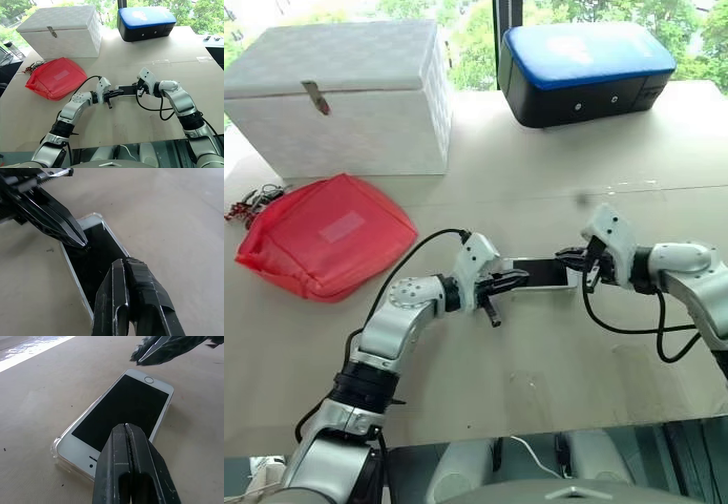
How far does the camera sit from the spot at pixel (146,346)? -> About 11.8 cm.
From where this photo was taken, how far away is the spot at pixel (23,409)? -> About 12.0 cm.
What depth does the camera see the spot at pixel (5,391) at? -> About 12.9 cm.
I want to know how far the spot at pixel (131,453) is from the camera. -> About 6.5 cm.
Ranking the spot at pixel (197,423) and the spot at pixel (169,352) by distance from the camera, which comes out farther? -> The spot at pixel (197,423).
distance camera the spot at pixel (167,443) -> About 11.9 cm.
